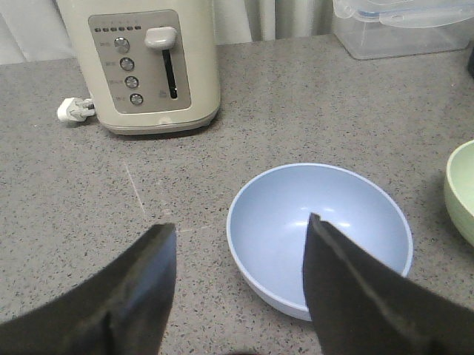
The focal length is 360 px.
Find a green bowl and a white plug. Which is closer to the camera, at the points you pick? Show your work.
Green bowl: at (460, 169), depth ~ 32.7 cm
White plug: at (75, 110), depth ~ 45.5 cm
Comparison: 32.7 < 45.5
Answer: green bowl
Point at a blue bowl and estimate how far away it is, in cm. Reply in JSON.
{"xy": [270, 210], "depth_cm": 32.4}
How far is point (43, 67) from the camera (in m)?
0.60
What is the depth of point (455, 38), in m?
0.55
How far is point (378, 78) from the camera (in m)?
0.53
